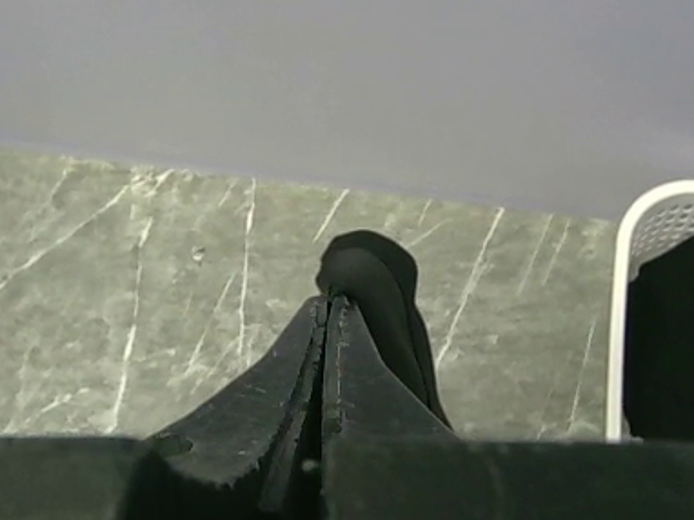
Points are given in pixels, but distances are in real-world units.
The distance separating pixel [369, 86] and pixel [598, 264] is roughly 26.6 centimeters.
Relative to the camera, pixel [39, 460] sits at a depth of 3.5 centimeters.
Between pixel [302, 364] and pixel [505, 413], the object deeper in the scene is pixel [505, 413].
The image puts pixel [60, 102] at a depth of 66.1 centimeters.
